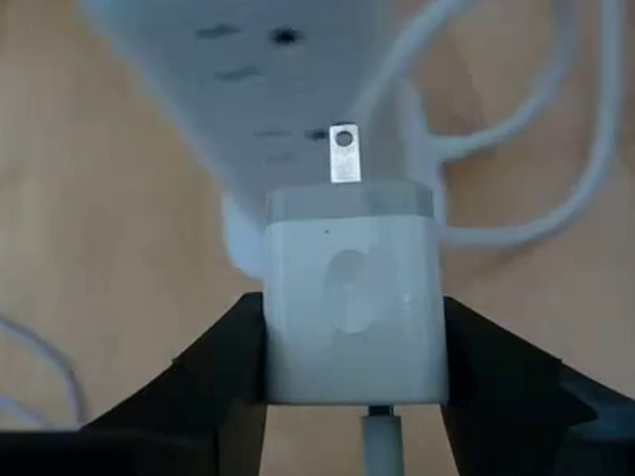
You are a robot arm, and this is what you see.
With respect to the picture, does the small white charger block at (353, 278) head down or up to reach the metal prong?
up
Estimate the width of the small white charger block at (353, 278): is it above 60 mm? True or false?
false
